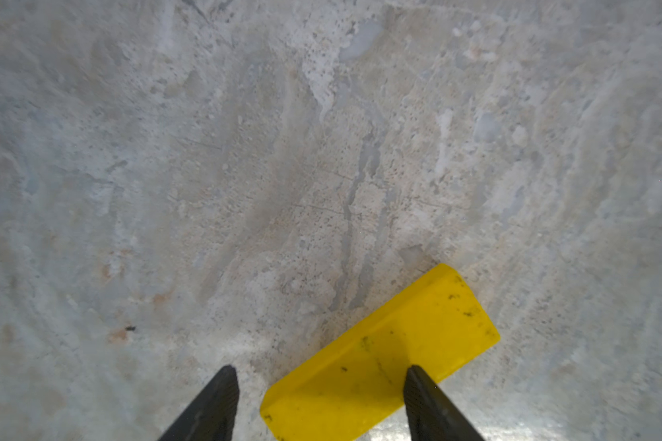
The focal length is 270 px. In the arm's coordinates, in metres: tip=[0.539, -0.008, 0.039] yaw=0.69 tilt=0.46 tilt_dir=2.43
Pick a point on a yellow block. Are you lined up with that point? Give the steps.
Yellow block: pixel (432, 328)
Spot straight below the gripper: (324, 367)
Offset right in the picture ≈ 0.040 m
Offset up in the picture ≈ 0.015 m
Picture right, in the arm's axes = (cos(yaw), sin(yaw)) = (cos(0.69), sin(0.69)) = (0.771, 0.637)
Picture up, in the arm's axes = (-sin(yaw), cos(yaw)) = (-0.637, 0.771)
Move = offset right · picture right + offset up · picture up = 0.040 · (0.771, 0.637) + 0.015 · (-0.637, 0.771) = (0.021, 0.037) m
Goal = tip + move = (0.539, -0.008) + (0.021, 0.037) = (0.560, 0.029) m
Length of the move = √(0.021² + 0.037²) = 0.043 m
Lined up (within 0.02 m)? 0.043 ≥ 0.02, so no
